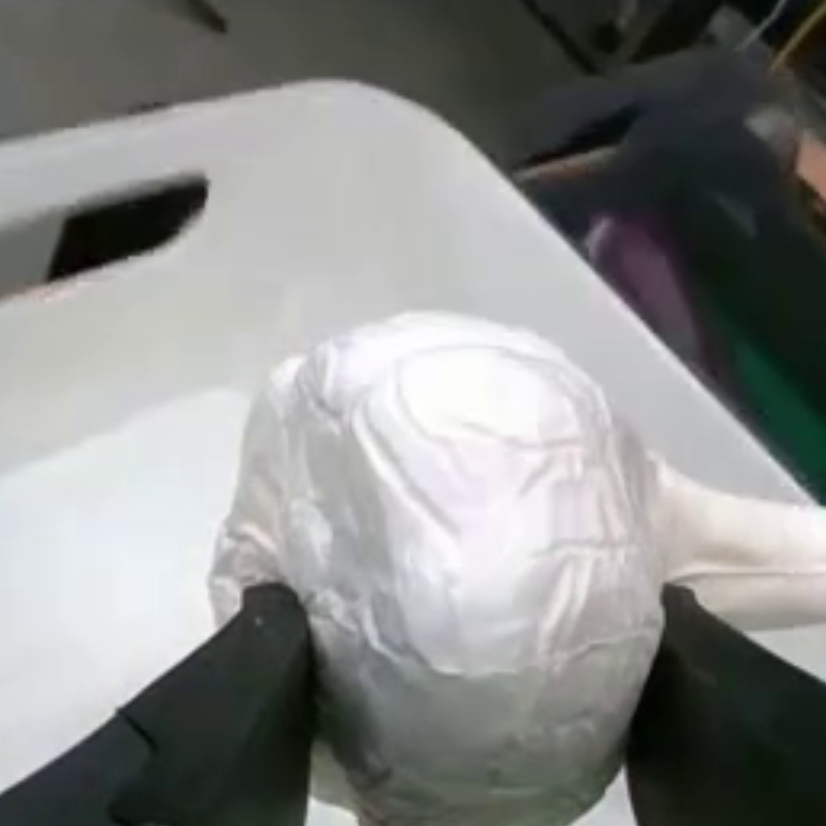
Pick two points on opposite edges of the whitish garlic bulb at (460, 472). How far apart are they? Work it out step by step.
Actual size ≈ 4.5 cm
Opposite edges: (360, 328), (631, 716)
Size in pixels = √((631 - 360)² + (716 - 328)²) = 473 px
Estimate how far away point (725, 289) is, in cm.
34.3
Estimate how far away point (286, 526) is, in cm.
10.3
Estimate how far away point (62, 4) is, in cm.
165.5
